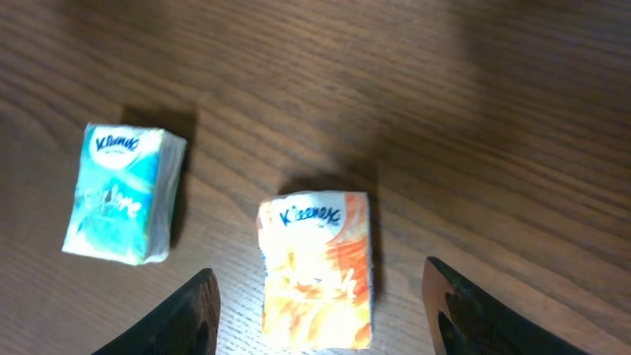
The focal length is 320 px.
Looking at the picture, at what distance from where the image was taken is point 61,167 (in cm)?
21.1

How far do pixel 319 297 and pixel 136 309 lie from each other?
12.4cm

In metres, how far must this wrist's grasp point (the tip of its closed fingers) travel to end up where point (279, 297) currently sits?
0.065

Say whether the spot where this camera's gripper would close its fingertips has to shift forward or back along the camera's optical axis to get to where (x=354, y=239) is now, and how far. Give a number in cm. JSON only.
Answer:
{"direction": "forward", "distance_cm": 5.3}

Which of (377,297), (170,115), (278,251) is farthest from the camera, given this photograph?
(170,115)

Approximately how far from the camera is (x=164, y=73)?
205 millimetres

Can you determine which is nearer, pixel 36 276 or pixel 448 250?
pixel 448 250

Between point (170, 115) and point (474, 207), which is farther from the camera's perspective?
point (170, 115)

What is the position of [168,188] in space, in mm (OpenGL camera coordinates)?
(-83, -7, -183)

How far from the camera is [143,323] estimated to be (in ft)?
0.216

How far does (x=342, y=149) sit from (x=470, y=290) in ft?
0.395

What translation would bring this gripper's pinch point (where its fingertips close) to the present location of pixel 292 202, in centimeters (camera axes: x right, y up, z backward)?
(-1.0, 2.2, -5.8)

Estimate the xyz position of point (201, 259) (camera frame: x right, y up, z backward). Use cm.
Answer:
(-6.7, -5.0, -19.1)

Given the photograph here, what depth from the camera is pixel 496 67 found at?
175 mm

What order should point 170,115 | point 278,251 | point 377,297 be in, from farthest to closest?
point 170,115 → point 377,297 → point 278,251

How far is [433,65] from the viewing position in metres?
0.180

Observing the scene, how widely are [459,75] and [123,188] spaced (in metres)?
0.192

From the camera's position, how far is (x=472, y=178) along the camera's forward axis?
17.2cm

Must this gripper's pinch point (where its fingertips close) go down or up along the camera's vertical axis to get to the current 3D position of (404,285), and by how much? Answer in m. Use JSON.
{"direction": "down", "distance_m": 0.024}

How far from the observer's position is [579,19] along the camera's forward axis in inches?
6.70

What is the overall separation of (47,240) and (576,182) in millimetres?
317

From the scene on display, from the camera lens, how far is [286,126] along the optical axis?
190mm

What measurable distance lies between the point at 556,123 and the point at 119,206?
234 millimetres

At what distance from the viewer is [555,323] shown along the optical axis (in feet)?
0.526

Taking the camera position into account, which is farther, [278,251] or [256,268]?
[256,268]

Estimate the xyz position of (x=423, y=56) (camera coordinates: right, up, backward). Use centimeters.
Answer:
(6.3, 6.8, -18.1)

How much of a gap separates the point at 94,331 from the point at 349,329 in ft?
0.539
